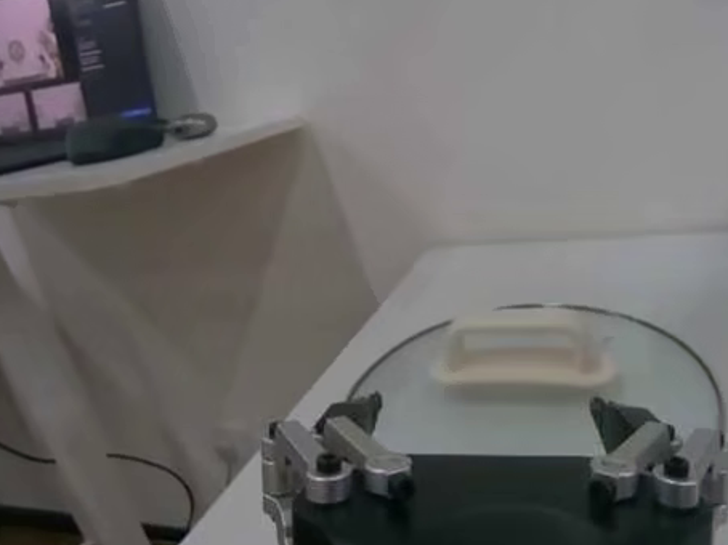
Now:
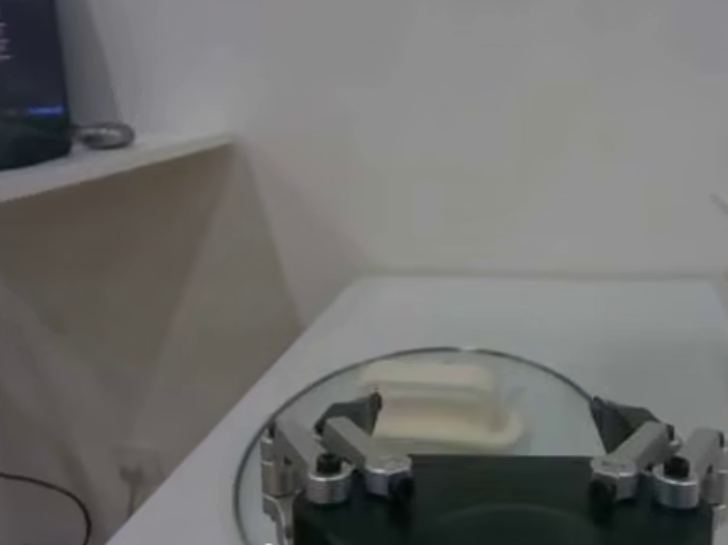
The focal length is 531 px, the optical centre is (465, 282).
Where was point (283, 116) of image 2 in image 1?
[349, 96]
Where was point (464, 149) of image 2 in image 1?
[529, 112]
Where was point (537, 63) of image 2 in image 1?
[601, 14]
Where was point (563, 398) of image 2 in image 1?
[654, 345]
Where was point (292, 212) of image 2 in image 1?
[363, 190]
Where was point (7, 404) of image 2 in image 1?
[116, 392]
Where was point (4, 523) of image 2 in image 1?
[123, 498]
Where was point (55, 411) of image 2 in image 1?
[157, 396]
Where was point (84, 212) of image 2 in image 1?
[172, 207]
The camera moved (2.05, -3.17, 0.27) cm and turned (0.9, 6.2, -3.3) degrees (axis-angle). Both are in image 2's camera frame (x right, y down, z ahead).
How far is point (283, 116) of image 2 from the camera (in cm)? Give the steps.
In image 1: (349, 96)
Lens distortion: small
Corrected for the turn = (349, 96) rotated by (-0.9, -6.2, 3.3) degrees = (299, 92)
Shift in y = 92 - 116 = -24 px
Pixels from centre = 92 - 282 = -190 px
Depth = (focal length · move down - pixels from centre · move ahead) / shift = (531 · (-3.17) - (-190) · 0.27) / (-24) = (-1683.27 - (-51.3)) / (-24) = -1631.97 / (-24) = 68.0 cm
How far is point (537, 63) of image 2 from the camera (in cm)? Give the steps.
In image 1: (601, 14)
Lens distortion: small
Corrected for the turn = (601, 14) rotated by (-0.9, -6.2, 3.3) degrees = (555, 37)
Shift in y = 37 - 63 = -26 px
Pixels from centre = 37 - 282 = -245 px
Depth = (focal length · move down - pixels from centre · move ahead) / shift = (531 · (-3.17) - (-245) · 0.27) / (-26) = (-1683.27 - (-66.15)) / (-26) = -1617.12 / (-26) = 62.2 cm
